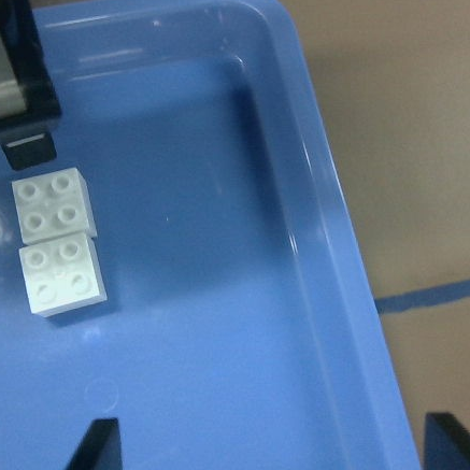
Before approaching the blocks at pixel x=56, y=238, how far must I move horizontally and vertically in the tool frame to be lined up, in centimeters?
Left: 9.9 cm and up: 5.2 cm
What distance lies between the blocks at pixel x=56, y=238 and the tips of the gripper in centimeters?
About 14.5 cm
